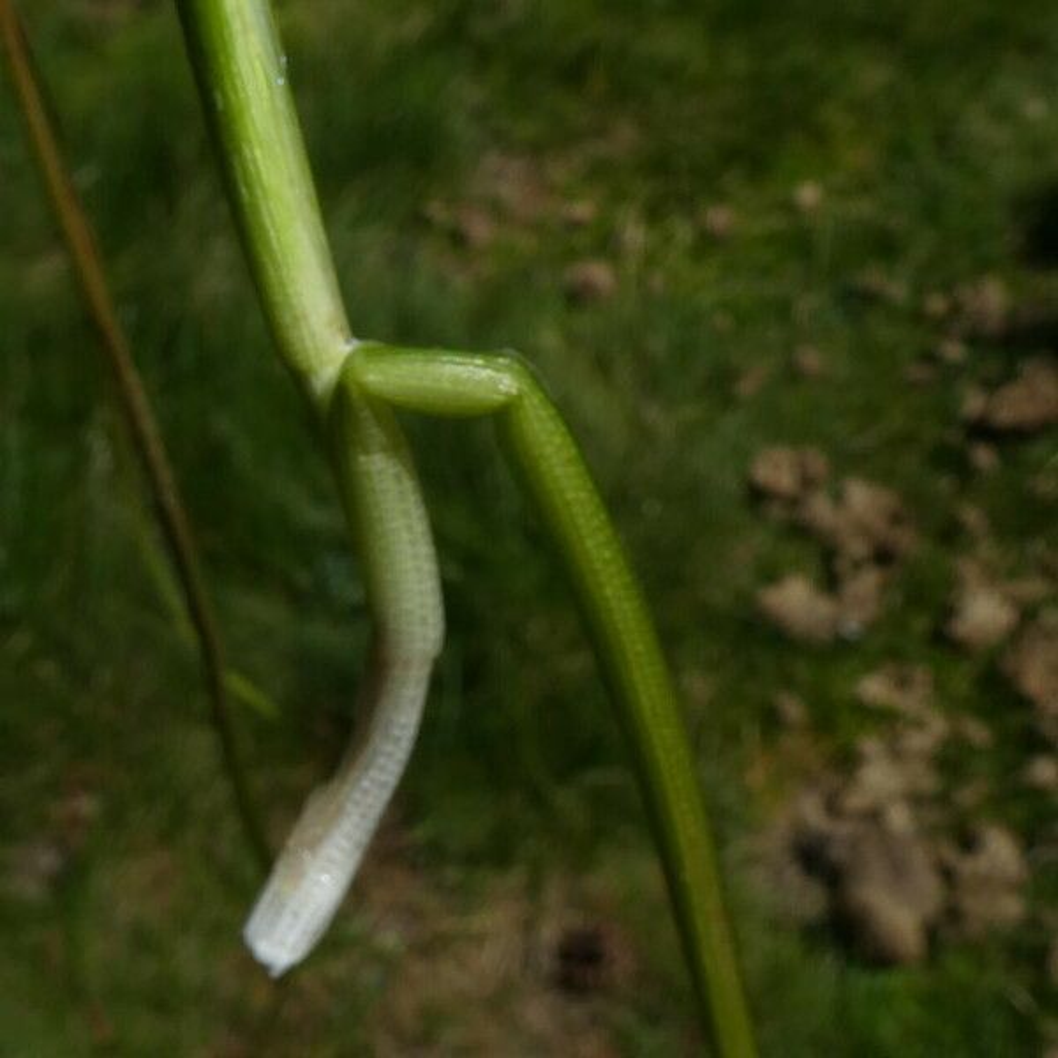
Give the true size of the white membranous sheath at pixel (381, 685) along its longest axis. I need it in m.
0.025 m
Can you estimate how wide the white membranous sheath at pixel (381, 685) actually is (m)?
0.003 m
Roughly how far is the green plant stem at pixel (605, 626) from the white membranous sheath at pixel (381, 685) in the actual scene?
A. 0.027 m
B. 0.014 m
B
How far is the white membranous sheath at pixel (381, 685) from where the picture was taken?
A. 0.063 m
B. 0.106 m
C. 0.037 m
B
